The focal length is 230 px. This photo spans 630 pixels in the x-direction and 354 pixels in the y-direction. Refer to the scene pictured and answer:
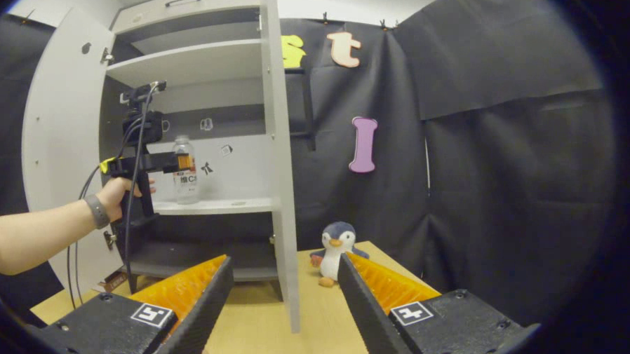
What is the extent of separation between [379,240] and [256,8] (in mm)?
1237

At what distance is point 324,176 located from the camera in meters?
1.02

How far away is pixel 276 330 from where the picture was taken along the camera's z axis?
0.42 meters

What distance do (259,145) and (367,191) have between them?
1.948 ft

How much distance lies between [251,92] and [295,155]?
1.267 feet

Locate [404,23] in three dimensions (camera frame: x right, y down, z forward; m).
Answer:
(0.570, -0.980, 0.933)

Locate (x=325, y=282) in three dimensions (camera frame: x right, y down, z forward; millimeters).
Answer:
(49, 404, 690)

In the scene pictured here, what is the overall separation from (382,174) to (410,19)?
1021mm

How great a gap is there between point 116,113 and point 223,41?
455 millimetres

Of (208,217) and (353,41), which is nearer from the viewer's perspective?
(208,217)

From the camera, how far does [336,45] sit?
0.98 meters

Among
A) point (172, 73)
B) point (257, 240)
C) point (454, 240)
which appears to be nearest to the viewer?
point (172, 73)

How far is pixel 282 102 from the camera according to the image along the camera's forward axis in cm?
23.4

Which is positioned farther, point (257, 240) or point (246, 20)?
point (257, 240)

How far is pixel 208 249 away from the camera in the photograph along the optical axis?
25.42 inches

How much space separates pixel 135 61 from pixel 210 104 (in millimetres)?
339

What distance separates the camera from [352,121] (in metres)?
1.02

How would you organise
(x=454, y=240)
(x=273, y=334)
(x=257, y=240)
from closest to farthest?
(x=273, y=334)
(x=257, y=240)
(x=454, y=240)

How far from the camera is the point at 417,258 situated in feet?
3.88

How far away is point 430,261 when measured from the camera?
1.13 metres

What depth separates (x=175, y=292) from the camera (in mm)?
84

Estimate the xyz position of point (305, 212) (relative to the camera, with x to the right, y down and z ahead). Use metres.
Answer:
(-0.041, 0.188, 1.030)

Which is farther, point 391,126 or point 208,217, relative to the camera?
point 391,126
